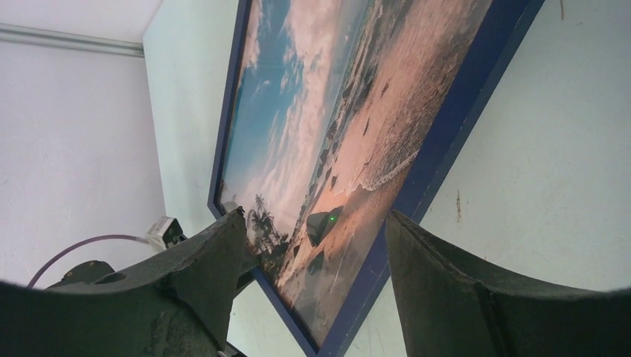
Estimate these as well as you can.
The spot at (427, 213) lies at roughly 25.8 centimetres from the camera.
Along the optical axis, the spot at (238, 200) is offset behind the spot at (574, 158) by 31.4 centimetres.
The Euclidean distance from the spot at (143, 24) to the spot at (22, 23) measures 23.9 centimetres.
